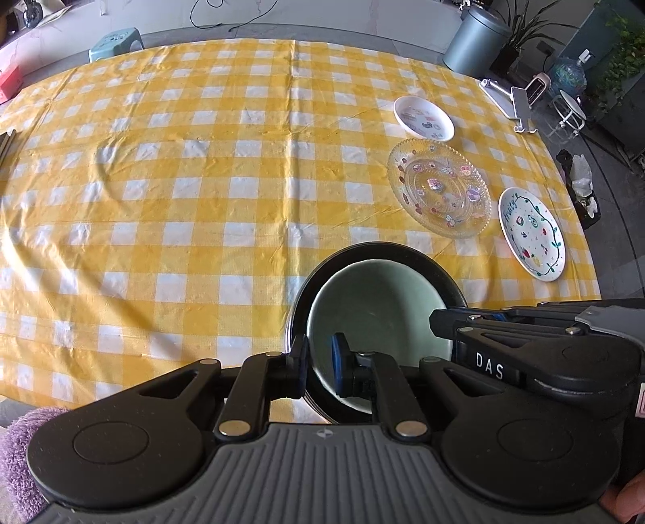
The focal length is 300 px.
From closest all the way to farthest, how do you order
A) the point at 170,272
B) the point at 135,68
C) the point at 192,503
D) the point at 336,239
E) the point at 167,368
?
the point at 192,503 → the point at 167,368 → the point at 170,272 → the point at 336,239 → the point at 135,68

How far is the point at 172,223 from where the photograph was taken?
27.4cm

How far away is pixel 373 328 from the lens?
0.190 meters

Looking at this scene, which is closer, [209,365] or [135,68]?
[209,365]

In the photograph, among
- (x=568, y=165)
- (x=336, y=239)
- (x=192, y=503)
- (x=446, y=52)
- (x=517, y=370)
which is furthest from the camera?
(x=446, y=52)

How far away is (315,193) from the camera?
1.033 ft

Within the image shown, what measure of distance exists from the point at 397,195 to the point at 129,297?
305mm

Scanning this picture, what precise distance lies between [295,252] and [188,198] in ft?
0.422

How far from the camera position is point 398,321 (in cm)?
19.5

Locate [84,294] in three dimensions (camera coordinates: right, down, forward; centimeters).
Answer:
(-23.9, 2.6, 23.1)

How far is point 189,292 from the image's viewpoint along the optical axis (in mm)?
256

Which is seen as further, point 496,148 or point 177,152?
point 496,148

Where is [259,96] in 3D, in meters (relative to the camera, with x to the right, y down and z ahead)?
(-0.087, -0.234, 0.355)

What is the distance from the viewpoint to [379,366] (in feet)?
0.308

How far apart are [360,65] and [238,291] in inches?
16.58

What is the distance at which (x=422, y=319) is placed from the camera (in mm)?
192

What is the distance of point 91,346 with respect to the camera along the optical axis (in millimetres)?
217

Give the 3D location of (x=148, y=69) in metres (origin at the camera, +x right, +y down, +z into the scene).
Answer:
(-0.286, -0.326, 0.350)

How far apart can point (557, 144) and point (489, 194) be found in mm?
1622

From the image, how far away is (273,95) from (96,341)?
36.8cm

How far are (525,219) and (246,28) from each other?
1458 millimetres

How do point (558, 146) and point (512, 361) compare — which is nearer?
point (512, 361)

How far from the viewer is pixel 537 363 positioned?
74 millimetres
